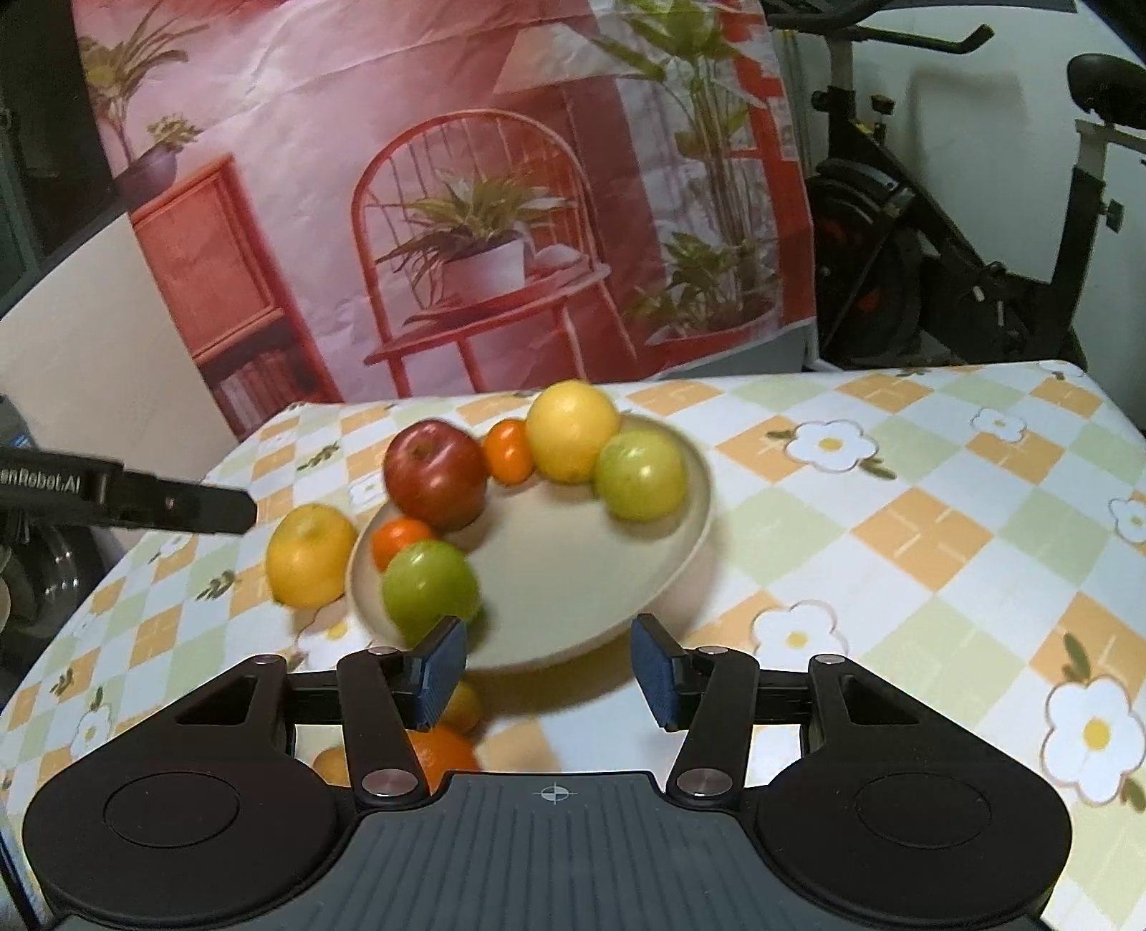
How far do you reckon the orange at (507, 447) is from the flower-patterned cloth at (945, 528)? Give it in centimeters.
24.8 centimeters.
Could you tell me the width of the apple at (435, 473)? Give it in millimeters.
63 millimeters.
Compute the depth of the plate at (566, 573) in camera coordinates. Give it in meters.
0.260 meters.
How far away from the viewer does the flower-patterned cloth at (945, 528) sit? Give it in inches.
8.1 inches.
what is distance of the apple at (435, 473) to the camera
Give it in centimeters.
27.8 centimeters.
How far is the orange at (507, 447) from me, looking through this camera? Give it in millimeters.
319 millimeters.
